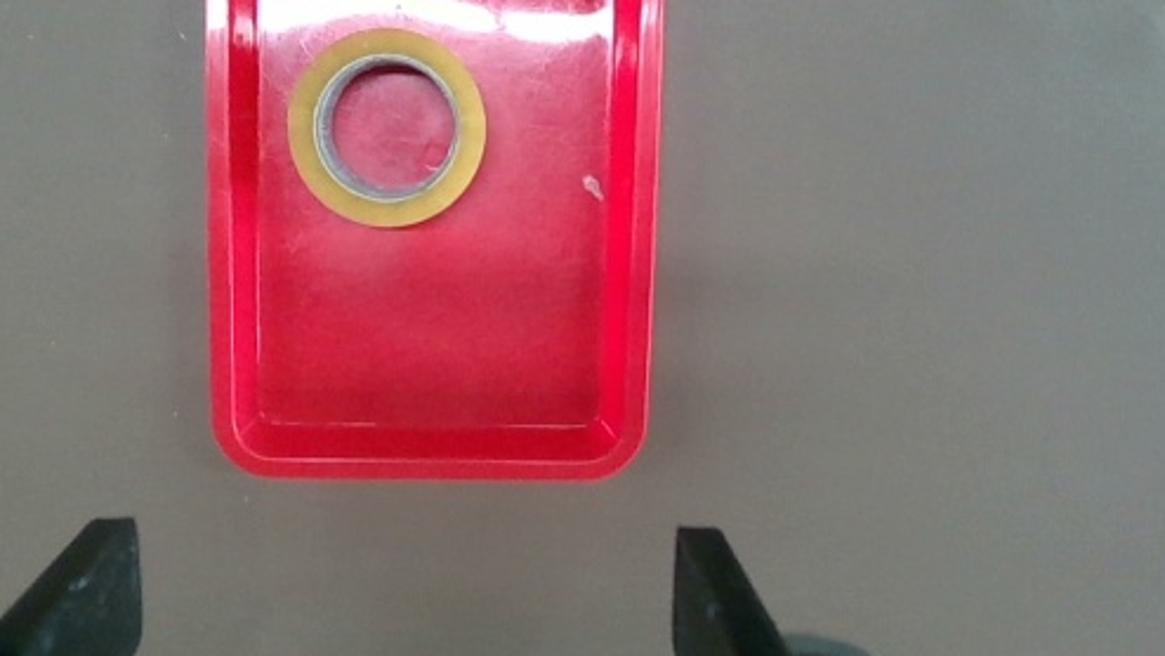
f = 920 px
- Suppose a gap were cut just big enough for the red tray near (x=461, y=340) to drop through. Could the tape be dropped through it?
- yes
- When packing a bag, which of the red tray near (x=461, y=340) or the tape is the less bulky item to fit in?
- the tape
